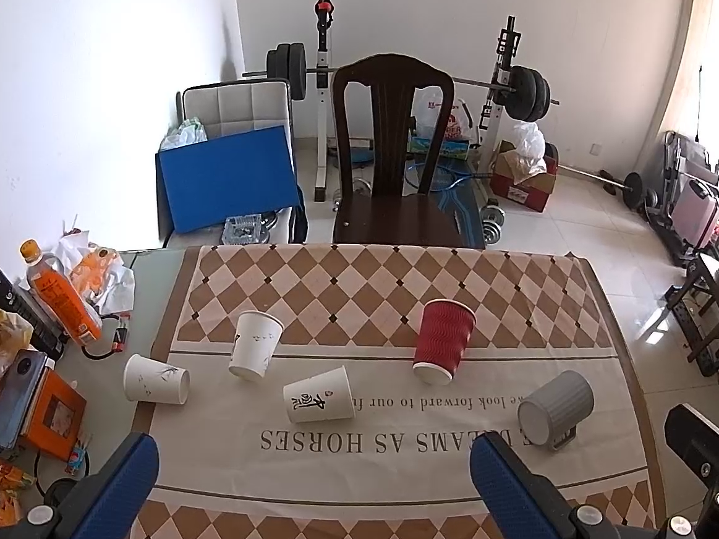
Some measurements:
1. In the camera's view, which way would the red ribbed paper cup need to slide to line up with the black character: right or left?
left
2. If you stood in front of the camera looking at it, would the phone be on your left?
no
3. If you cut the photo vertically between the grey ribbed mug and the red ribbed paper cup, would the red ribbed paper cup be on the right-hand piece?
no
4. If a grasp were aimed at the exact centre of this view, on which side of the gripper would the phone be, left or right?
left
